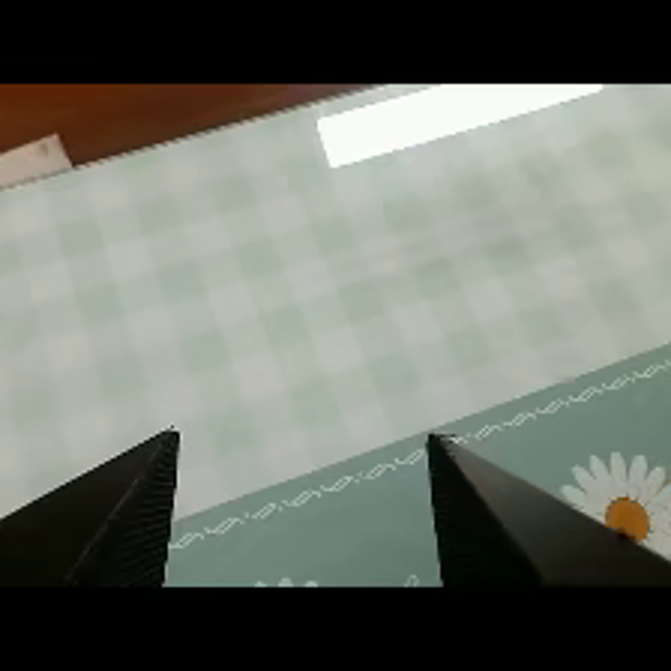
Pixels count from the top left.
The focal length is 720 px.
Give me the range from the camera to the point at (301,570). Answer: 586 mm
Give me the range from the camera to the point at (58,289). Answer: 666 mm
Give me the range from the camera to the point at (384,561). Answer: 593 mm
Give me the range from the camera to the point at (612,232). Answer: 725 mm
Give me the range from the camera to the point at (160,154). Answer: 728 mm
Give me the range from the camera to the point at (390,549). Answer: 597 mm
